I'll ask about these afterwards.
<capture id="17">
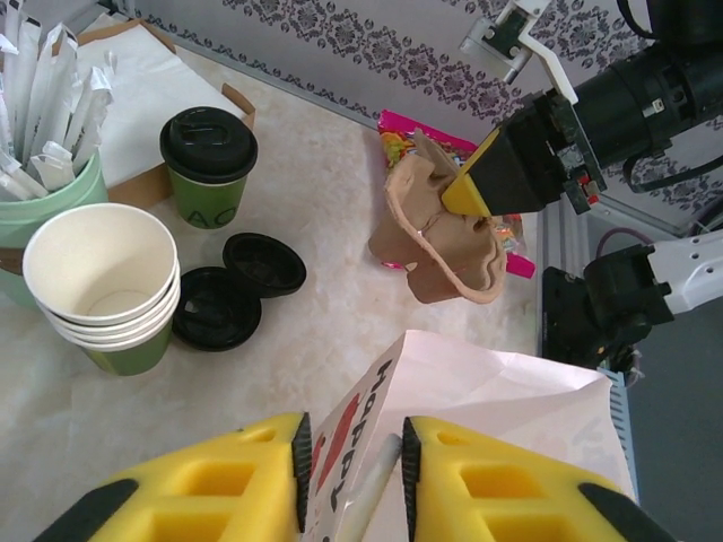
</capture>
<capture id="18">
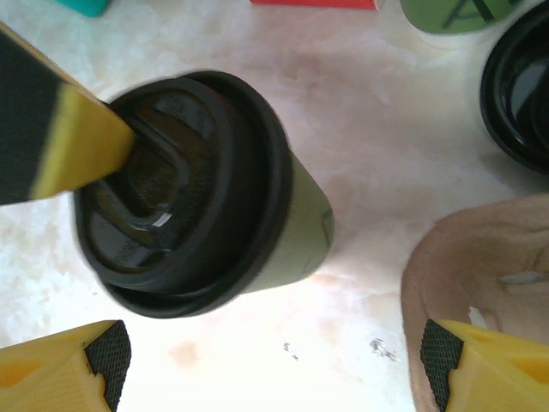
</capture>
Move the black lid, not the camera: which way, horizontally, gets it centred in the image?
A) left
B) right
A
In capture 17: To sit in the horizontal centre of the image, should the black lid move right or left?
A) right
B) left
A
